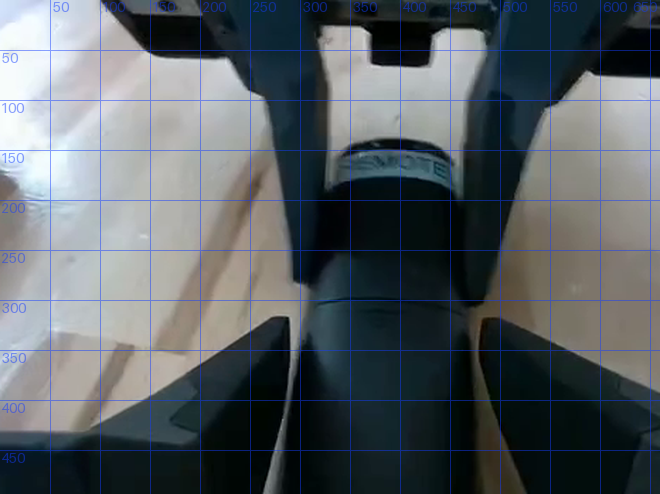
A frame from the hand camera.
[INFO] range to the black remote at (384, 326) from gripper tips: 11 millimetres.
